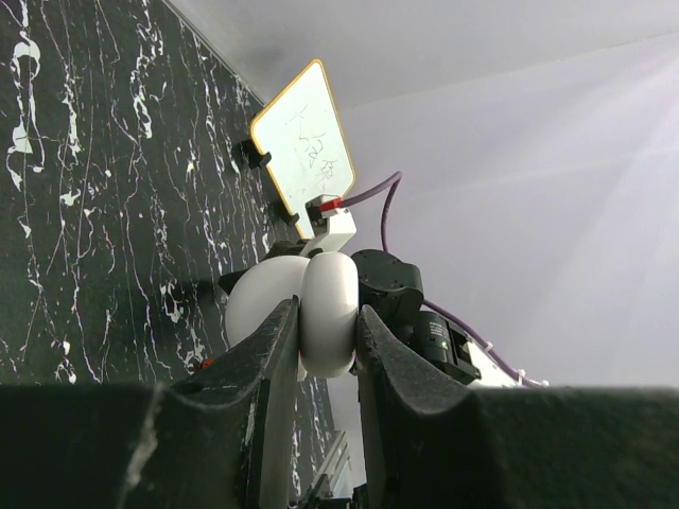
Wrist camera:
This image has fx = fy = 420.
Input: What is the true 3D distance from the spot at (648, 231) to the spot at (241, 75) (centimetres)?
Output: 84.1cm
Input: What's the camera's distance to the spot at (442, 281) (centimetres)?
Output: 91.0cm
Input: Need to know the nearer one: the spot at (331, 439) or the spot at (241, 75).
Output: The spot at (241, 75)
